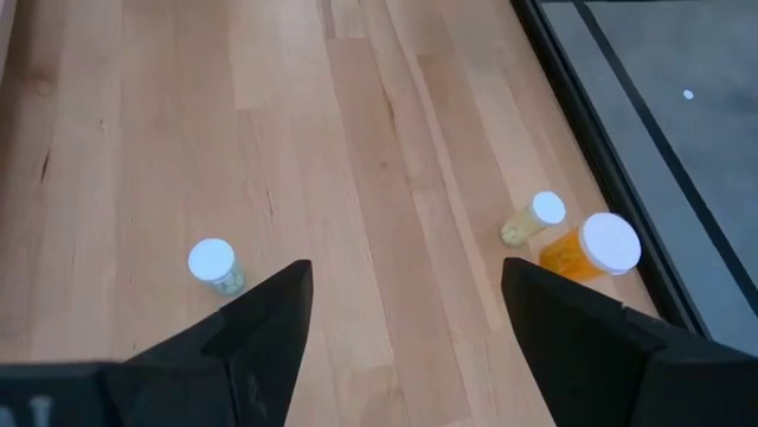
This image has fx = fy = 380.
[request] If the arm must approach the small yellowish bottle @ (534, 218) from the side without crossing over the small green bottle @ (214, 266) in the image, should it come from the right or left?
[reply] Right.
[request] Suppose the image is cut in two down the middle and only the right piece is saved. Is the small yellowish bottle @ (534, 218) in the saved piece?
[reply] Yes.
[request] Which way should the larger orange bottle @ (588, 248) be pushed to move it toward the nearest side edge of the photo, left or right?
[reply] Right.
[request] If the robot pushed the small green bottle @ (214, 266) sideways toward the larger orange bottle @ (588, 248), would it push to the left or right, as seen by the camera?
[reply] Right.
